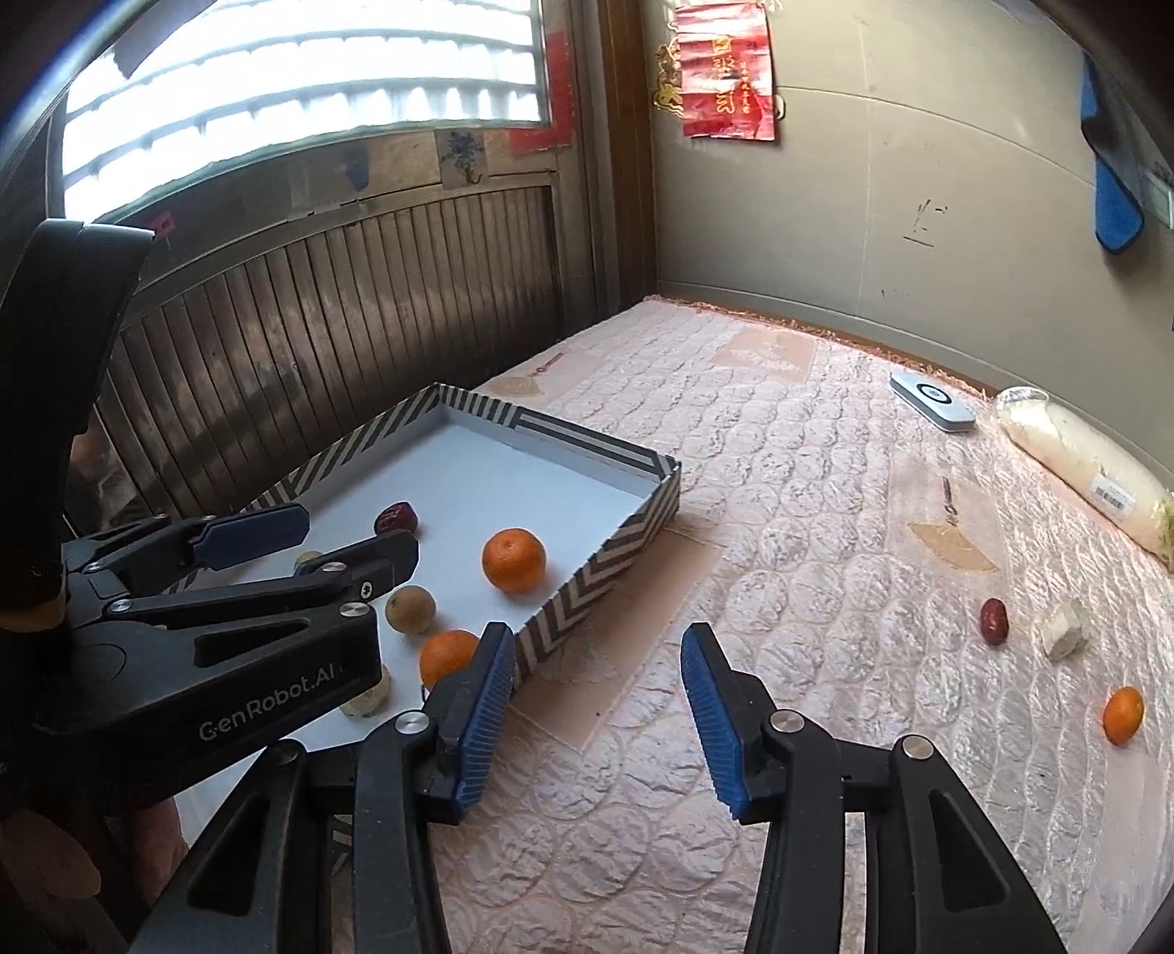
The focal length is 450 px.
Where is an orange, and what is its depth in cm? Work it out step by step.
Position in the image: (511, 558)
Endpoints: (513, 528), (513, 594)
Span in the image = 594 − 528 = 66 px
Actual span ≈ 3.2 cm
Depth = focal length × actual span / span in the image = 450 × 3.2 / 66 = 21.8 cm
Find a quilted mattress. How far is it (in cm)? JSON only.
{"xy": [601, 839], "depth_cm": 13.7}
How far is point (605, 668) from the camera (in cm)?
19.3
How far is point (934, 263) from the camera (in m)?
0.46
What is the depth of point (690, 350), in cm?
45.1
